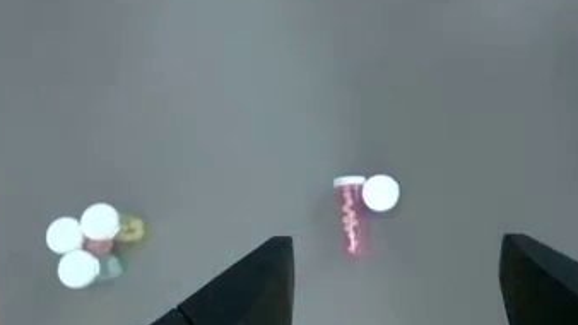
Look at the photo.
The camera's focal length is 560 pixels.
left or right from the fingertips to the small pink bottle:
left
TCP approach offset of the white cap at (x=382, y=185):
0.279 m
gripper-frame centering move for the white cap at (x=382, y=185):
0.008 m to the right, then 0.095 m down
